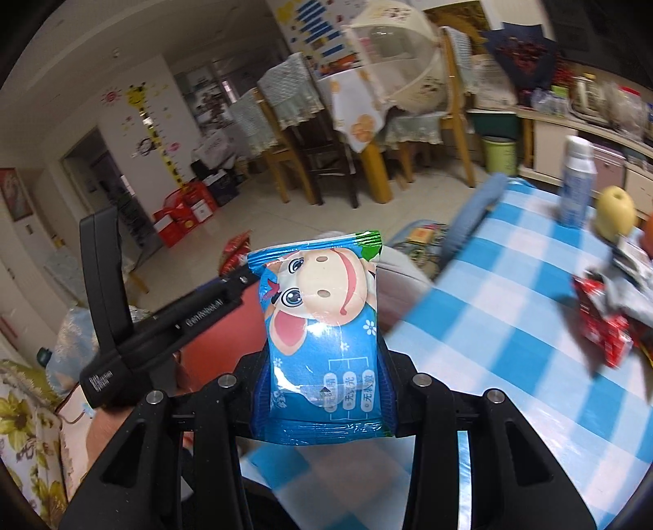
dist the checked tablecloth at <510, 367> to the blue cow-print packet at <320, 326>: 195 millimetres
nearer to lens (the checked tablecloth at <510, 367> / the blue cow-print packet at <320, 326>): the blue cow-print packet
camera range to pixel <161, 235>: 2387 millimetres
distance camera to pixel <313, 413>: 86 millimetres
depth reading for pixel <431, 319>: 248 millimetres
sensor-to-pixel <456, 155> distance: 1518 millimetres
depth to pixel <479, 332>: 213 millimetres
